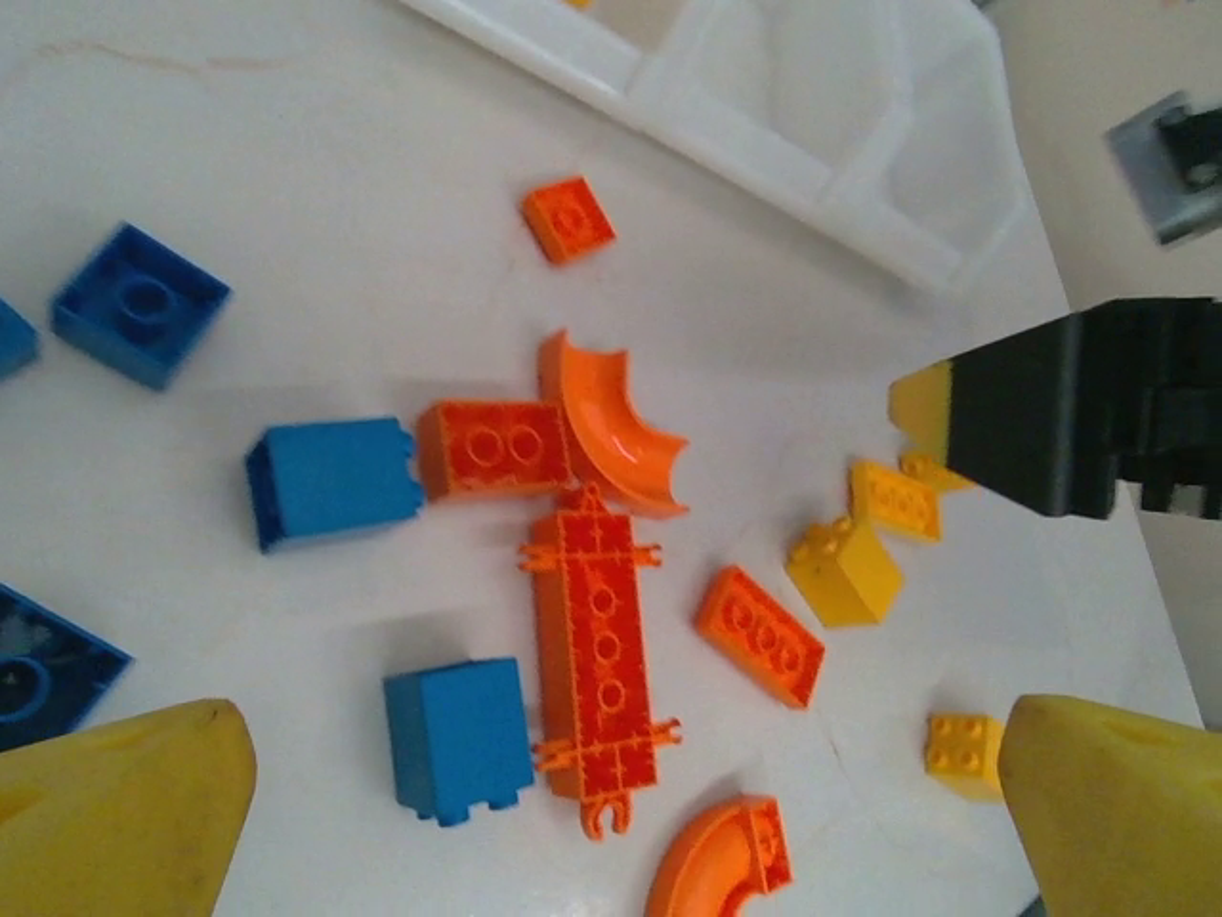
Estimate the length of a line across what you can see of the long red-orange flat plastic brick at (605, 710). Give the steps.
Physical size ~ 11.7 cm
Edges: (587, 489), (615, 832)
Size in the image = sqrt((615 - 587)**2 + (832 - 489)**2) = 344 px
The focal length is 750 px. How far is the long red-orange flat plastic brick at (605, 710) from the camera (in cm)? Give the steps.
Distance from the camera = focal length * physical size / size in the image = 750 * 11.7 / 344 = 25.5 cm
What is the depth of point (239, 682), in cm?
21.2
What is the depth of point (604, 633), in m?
0.259
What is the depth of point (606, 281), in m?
0.333
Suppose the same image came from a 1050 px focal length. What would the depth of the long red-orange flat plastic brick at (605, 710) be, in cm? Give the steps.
Distance from the camera = focal length * physical size / size in the image = 1050 * 11.7 / 344 = 35.7 cm
